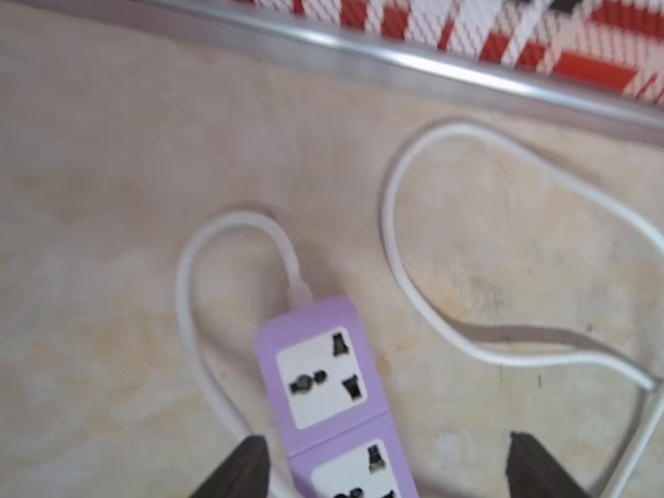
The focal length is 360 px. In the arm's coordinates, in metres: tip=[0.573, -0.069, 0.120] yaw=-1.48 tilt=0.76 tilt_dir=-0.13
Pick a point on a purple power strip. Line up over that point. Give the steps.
Purple power strip: at (361, 429)
Spot straight below the gripper: (354, 412)
Offset right in the picture ≈ 0.003 m
Offset up in the picture ≈ -0.007 m
Picture right, in the arm's axes = (cos(yaw), sin(yaw)) = (cos(-1.48), sin(-1.48)) = (0.091, -0.996)
Picture up, in the arm's axes = (-sin(yaw), cos(yaw)) = (0.996, 0.091)
Move = offset right × picture right + offset up × picture up = 0.003 × (0.091, -0.996) + (-0.007) × (0.996, 0.091) = (-0.007, -0.004) m
Target = tip + move = (0.573, -0.069) + (-0.007, -0.004) = (0.566, -0.073) m
Length of the move = √((-0.007)² + (-0.004)²) = 0.008 m
Lined up already (within 0.02 m)? 0.008 < 0.02, so yes
